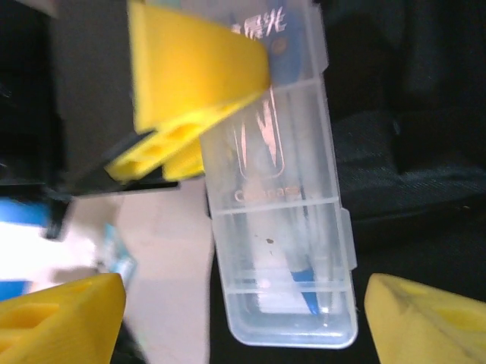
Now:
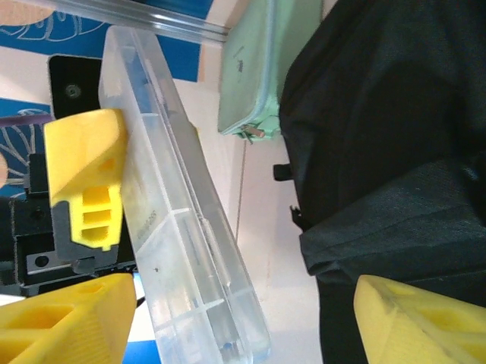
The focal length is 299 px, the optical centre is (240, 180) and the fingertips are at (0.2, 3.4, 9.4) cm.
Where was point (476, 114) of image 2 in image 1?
[411, 78]
